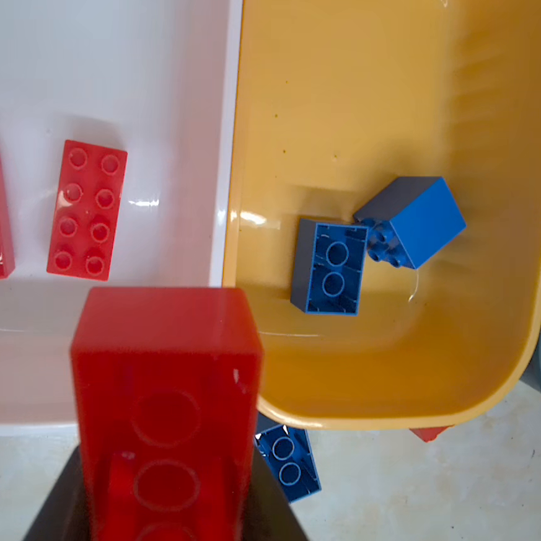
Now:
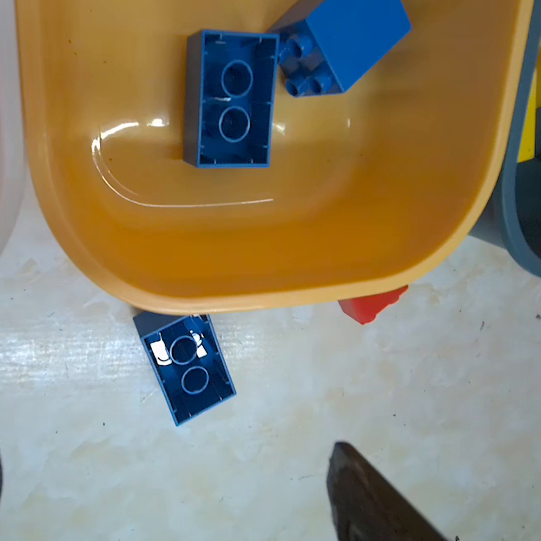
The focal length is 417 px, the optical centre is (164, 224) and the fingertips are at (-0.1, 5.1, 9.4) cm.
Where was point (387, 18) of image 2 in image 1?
[448, 222]
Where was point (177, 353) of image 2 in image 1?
[278, 450]
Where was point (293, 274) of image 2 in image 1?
[371, 404]
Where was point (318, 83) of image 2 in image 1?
[396, 260]
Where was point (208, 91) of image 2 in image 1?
[316, 261]
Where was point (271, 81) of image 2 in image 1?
[362, 256]
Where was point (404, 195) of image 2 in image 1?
[461, 347]
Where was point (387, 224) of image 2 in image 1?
[445, 368]
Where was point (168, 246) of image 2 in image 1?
[281, 368]
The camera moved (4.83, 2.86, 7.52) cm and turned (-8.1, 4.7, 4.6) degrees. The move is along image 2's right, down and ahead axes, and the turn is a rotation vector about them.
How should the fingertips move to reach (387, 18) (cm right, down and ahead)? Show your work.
Same point in image 1: (448, 222)
Lens distortion: small, but non-square pixels can throw off triangulation
Estimated depth ≈ 16.1 cm
Right of the camera ≈ 8.7 cm
Down from the camera ≈ -7.4 cm
Offset = (right, down, depth) - fingertips = (8.7, -7.4, 16.1) - (-0.1, 5.1, 9.4) = (8.8, -12.5, 6.7) cm
Would closing now pinch that exact spot? no
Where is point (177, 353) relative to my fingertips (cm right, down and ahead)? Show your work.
Same point in image 1: (278, 450)
Lens distortion: small
With the camera's turn undone = (278, 450) rotated by (8.1, -4.7, -4.6) degrees = (250, 368)
Parallax in x = 250 - 177 = 73 px
Pixels from centre = 250 - 164 = 86 px
Depth = (focal length × move right - pixels from centre × move ahead) / parallax = (417 × 4.83 - 86 × 7.52) / 73 = (2014.11 - 646.72) / 73 = 1367.39 / 73 = 18.7 cm
Right of the camera ≈ 0.6 cm
Down from the camera ≈ 5.4 cm
Offset = (right, down, depth) - fingertips = (0.6, 5.4, 18.7) - (-0.1, 5.1, 9.4) = (0.7, 0.3, 9.3) cm
Would closing now pinch that exact spot? no
